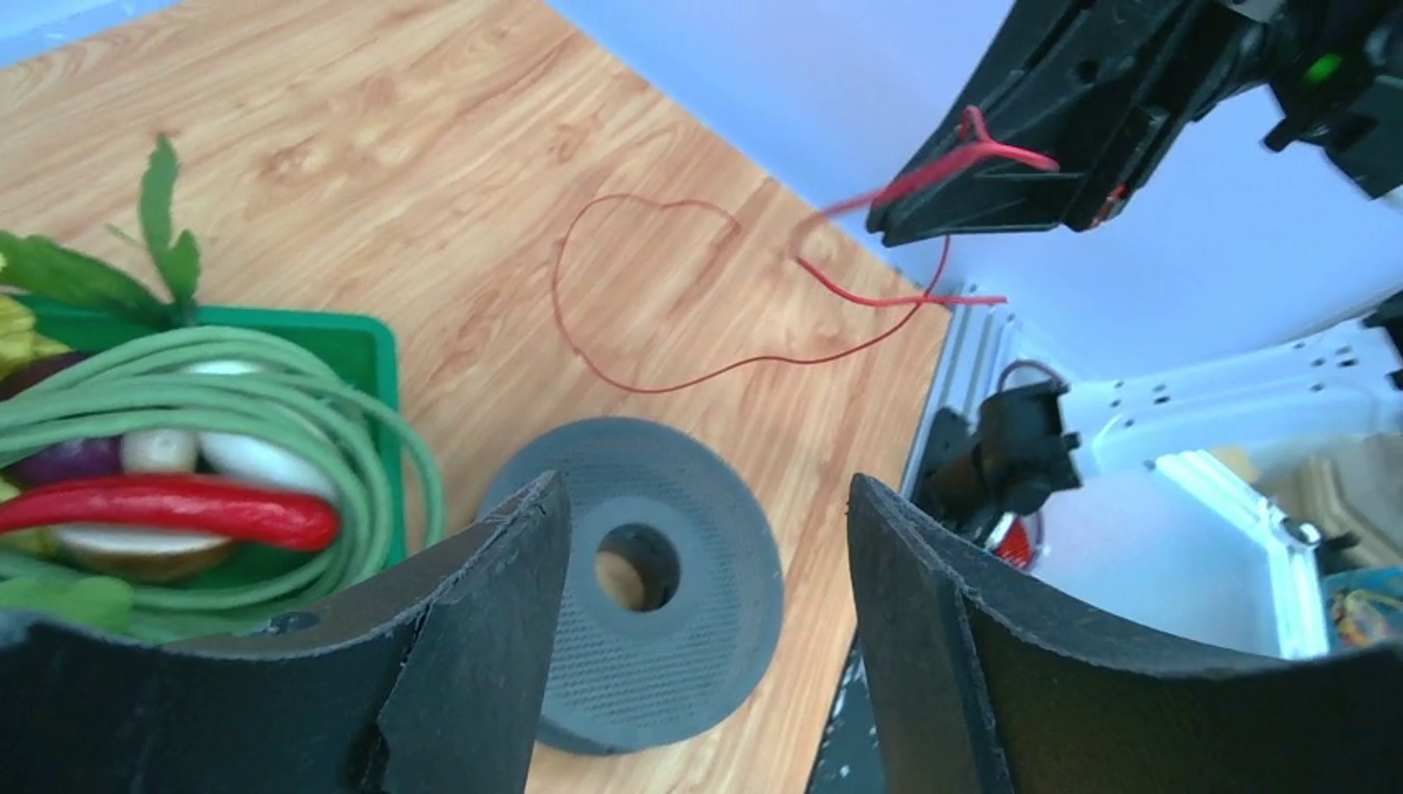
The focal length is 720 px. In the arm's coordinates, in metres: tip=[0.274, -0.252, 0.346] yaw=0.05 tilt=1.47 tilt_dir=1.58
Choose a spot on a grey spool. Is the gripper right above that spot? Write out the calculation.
Grey spool: pixel (659, 669)
Where the gripper would land: (478, 721)
Gap right in the image ~ 0.086 m
Gap up in the image ~ 0.026 m
Image right, in the arm's axes = (cos(yaw), sin(yaw)) = (cos(0.05), sin(0.05)) = (0.999, 0.050)
Image up, in the arm's axes = (-sin(yaw), cos(yaw)) = (-0.050, 0.999)
Move = gap right * image right + gap up * image up = 0.086 * (0.999, 0.050) + 0.026 * (-0.050, 0.999) = (0.085, 0.030) m
New position = tip + move = (0.274, -0.252) + (0.085, 0.030) = (0.359, -0.222) m
Distance to move = sqrt(0.085**2 + 0.030**2) = 0.090 m
Lined up (within 0.02 m)? 0.090 >= 0.02, so no
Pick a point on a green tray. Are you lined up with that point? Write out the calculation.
Green tray: pixel (348, 339)
Where the gripper would land: (478, 721)
Gap right in the image ~ -0.120 m
Gap up in the image ~ 0.195 m
Image right, in the arm's axes = (cos(yaw), sin(yaw)) = (cos(0.05), sin(0.05)) = (0.999, 0.050)
Image up, in the arm's axes = (-sin(yaw), cos(yaw)) = (-0.050, 0.999)
Move = gap right * image right + gap up * image up = -0.120 * (0.999, 0.050) + 0.195 * (-0.050, 0.999) = (-0.130, 0.189) m
New position = tip + move = (0.274, -0.252) + (-0.130, 0.189) = (0.144, -0.063) m
Distance to move = sqrt((-0.130)**2 + 0.189**2) = 0.229 m
Lined up (within 0.02 m)? 0.229 >= 0.02, so no
